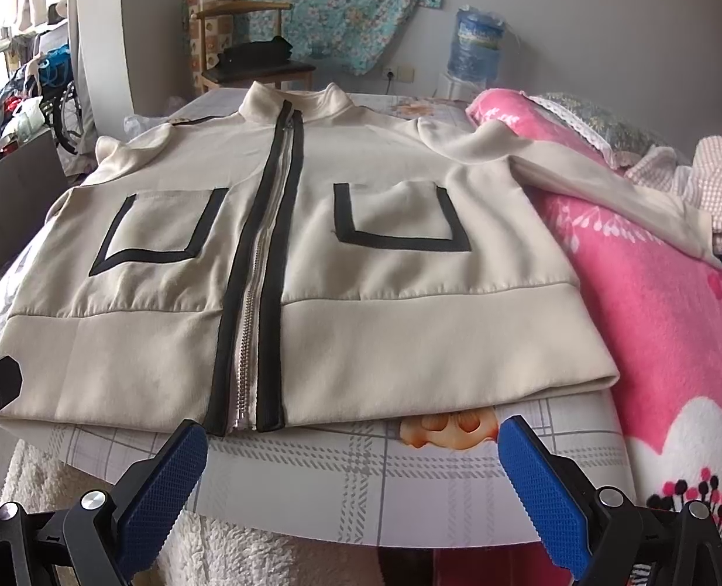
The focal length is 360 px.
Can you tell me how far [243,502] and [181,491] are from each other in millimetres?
86

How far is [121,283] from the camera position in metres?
0.22

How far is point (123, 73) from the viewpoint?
1124 millimetres

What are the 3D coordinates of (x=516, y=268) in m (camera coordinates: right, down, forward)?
(0.111, -0.019, 0.241)

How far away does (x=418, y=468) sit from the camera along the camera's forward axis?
16.7 centimetres

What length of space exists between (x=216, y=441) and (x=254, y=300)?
8.7cm

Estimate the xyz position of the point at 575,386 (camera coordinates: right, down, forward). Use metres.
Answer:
(0.131, 0.054, 0.185)

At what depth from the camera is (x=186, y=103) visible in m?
1.54

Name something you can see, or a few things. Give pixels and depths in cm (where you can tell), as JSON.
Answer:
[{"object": "pink flowered blanket", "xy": [697, 350]}, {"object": "checked cloth", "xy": [346, 485], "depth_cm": 16.1}, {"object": "cream zip-up jacket", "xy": [304, 268], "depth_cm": 22.1}]

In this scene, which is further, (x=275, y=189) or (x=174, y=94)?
(x=174, y=94)

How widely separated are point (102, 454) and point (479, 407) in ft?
0.71

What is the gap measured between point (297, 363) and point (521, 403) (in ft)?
0.42

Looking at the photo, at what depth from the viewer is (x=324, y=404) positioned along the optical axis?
176 mm

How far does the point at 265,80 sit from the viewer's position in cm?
112.4

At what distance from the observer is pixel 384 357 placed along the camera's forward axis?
0.19 m

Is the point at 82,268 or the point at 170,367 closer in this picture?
the point at 170,367

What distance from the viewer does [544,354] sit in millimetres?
195

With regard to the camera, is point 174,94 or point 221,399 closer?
point 221,399
